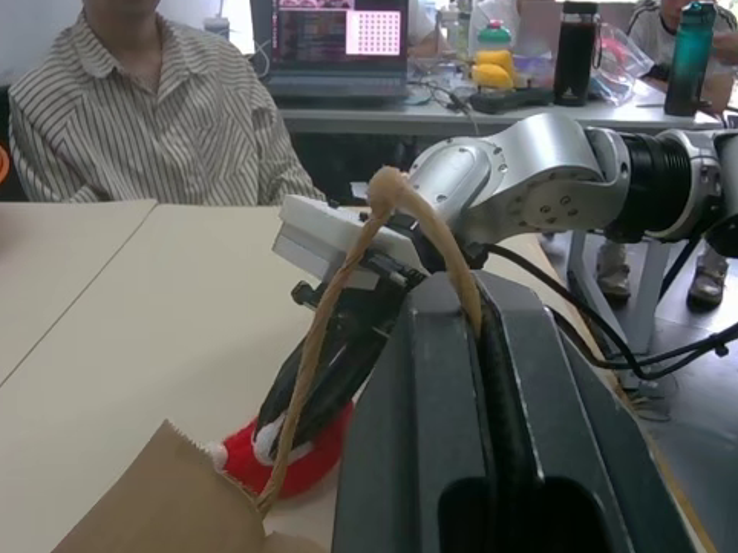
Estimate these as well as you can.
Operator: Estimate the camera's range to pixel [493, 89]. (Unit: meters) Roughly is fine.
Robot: about 1.28 m
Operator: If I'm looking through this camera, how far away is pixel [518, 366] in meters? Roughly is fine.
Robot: about 0.07 m
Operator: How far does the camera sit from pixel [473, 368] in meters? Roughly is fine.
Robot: about 0.07 m
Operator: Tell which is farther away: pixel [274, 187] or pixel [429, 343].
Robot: pixel [274, 187]
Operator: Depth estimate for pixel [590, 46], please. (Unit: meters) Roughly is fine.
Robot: about 1.20 m
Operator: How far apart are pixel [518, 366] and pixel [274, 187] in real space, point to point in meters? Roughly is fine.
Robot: about 1.05 m
